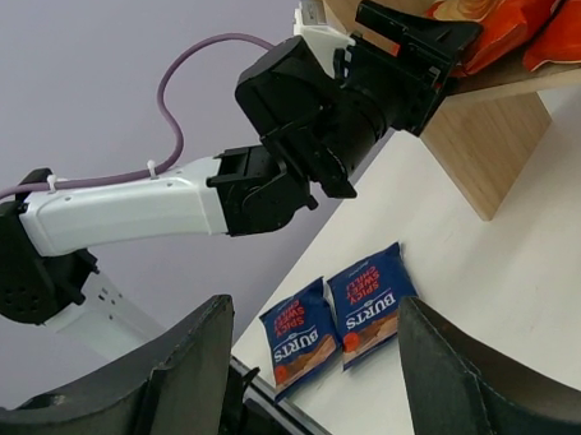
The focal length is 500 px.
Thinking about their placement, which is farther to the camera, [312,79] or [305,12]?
[305,12]

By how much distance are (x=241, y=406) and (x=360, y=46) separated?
0.455 m

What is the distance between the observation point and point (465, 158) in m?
0.646

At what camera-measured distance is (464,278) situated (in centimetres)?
63.5

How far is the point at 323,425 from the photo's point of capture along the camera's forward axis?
0.631 m

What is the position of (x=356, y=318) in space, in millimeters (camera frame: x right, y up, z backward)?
(94, -142, -695)

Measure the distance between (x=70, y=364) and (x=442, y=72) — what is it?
753mm

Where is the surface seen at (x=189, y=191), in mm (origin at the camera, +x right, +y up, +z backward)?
(-86, 22, -438)

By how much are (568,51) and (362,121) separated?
17.3cm

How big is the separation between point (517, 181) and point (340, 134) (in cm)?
39.4

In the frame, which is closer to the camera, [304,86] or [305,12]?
[304,86]

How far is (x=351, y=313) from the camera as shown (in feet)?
2.339

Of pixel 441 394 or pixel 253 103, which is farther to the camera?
pixel 253 103

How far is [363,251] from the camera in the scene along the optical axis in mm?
843

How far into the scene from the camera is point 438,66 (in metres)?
0.427

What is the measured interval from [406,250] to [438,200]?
0.335 feet

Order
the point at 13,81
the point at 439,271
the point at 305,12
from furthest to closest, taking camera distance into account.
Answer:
1. the point at 13,81
2. the point at 439,271
3. the point at 305,12

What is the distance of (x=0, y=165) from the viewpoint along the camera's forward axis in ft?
2.575

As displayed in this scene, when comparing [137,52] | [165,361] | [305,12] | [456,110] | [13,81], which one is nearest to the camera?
[165,361]

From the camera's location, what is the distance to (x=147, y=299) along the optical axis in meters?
0.900

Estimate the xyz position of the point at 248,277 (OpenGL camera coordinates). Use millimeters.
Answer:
(-82, -119, -988)

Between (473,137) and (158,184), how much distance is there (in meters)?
0.417

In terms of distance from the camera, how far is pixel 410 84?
0.442 m
